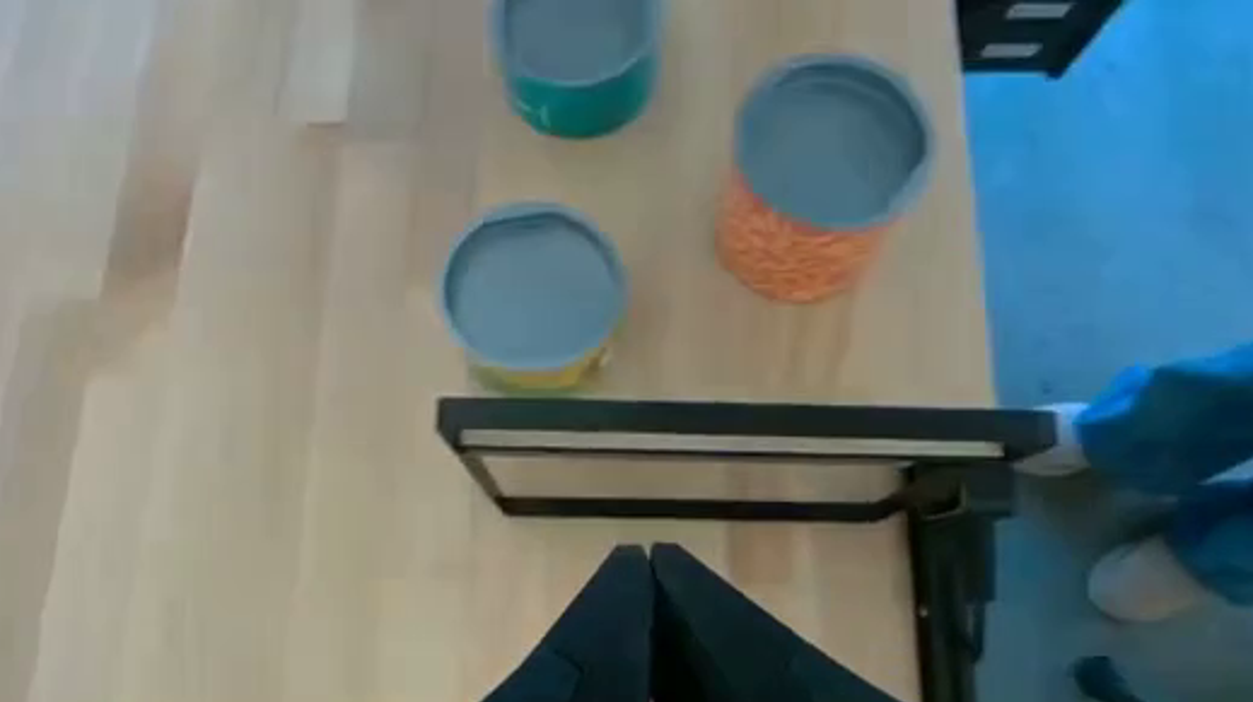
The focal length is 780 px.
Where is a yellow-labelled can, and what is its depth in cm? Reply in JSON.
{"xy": [534, 295], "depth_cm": 27.6}
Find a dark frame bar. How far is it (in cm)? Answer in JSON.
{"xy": [739, 435], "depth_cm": 25.8}
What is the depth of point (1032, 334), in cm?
119.2
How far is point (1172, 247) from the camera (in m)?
1.22
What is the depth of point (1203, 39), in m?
1.32
